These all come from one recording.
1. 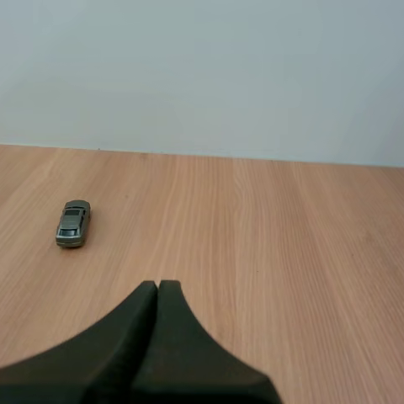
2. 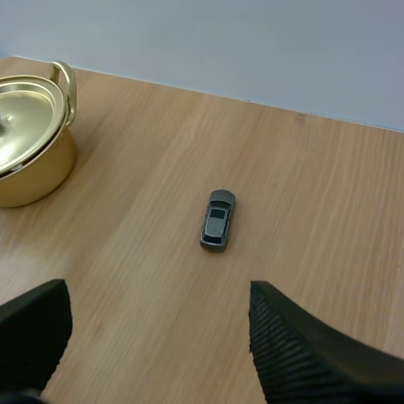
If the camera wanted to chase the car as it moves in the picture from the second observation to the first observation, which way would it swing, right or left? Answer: Left.
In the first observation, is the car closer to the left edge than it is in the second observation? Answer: Yes.
